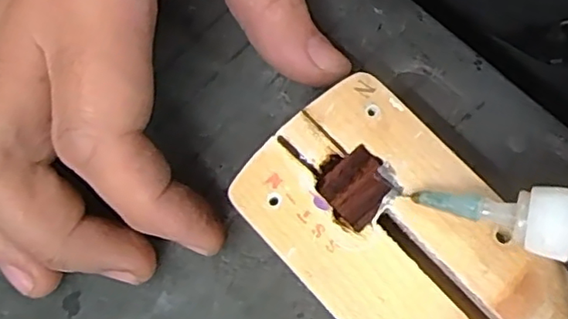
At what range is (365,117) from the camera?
170mm

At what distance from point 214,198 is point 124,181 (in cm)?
3.8

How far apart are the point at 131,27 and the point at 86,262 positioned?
0.068 m

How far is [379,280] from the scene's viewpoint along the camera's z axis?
0.156 meters

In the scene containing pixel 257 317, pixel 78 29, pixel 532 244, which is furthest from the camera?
pixel 257 317

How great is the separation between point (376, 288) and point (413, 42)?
93 mm

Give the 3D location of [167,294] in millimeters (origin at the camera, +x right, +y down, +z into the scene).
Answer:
(-35, 42, 190)

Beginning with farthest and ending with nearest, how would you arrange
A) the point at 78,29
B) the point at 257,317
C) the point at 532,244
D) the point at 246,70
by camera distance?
the point at 246,70 > the point at 257,317 > the point at 78,29 > the point at 532,244

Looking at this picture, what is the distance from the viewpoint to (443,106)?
0.639 feet

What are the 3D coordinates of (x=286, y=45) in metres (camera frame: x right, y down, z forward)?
(0.001, -0.037, 0.187)

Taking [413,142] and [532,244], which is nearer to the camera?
[532,244]

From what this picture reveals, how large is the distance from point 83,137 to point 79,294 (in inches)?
2.36

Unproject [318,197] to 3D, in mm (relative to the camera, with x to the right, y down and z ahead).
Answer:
(10, 10, 165)

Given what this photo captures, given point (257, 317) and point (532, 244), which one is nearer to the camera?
point (532, 244)

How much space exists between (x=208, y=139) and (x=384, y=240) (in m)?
0.075

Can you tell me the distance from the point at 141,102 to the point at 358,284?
7.8 centimetres

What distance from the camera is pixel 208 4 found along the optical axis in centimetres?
21.6

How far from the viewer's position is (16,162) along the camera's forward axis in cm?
16.5

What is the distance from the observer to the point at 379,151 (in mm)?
166

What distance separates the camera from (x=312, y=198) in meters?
0.165

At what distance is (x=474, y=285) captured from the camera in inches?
5.98

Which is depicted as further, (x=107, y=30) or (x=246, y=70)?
(x=246, y=70)

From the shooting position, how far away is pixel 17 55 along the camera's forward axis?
16.8cm
